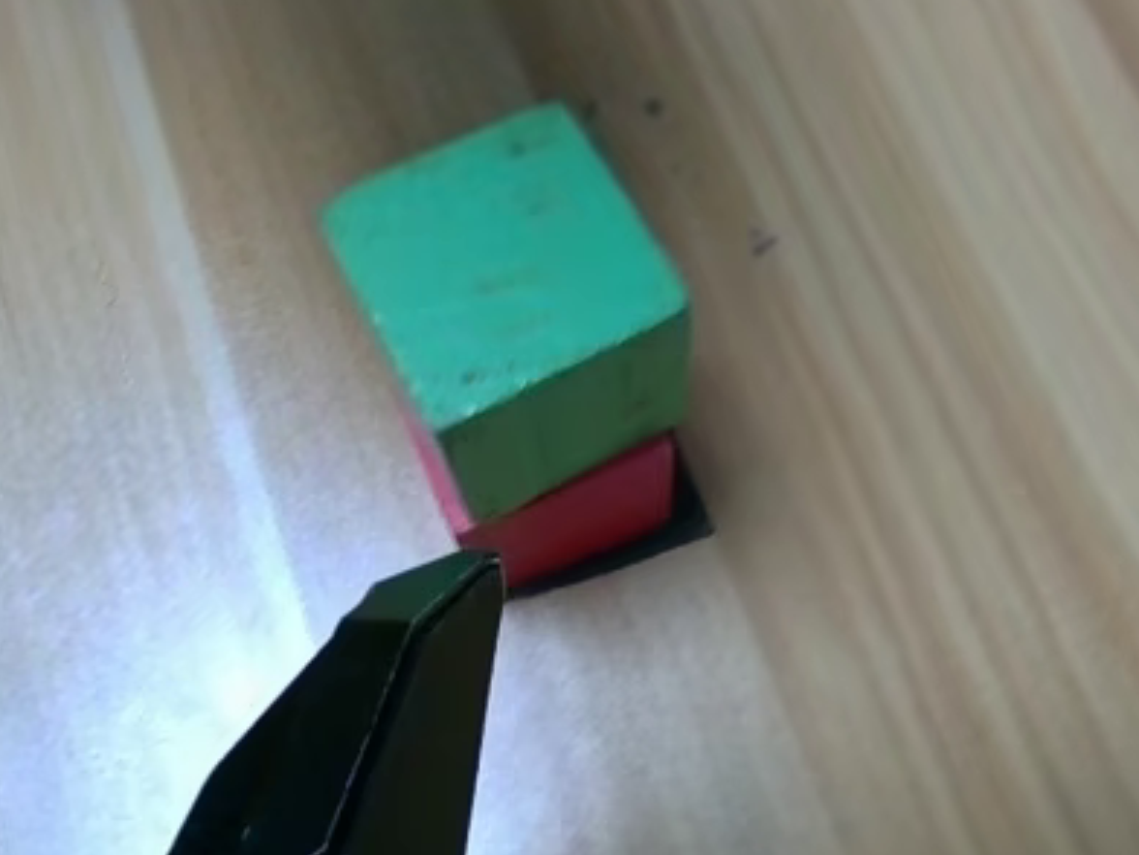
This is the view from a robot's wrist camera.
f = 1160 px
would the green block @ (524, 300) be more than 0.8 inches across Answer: Yep.
